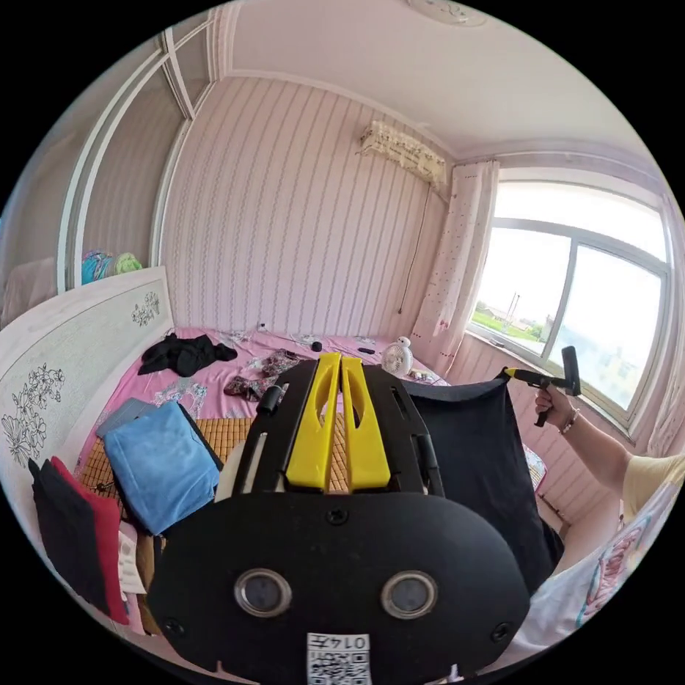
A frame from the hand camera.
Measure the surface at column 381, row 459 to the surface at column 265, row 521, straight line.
Straight line: 4.2 centimetres.
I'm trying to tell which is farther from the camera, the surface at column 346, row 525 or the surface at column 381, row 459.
The surface at column 381, row 459 is further away.
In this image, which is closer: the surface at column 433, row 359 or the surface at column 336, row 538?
The surface at column 336, row 538 is nearer.
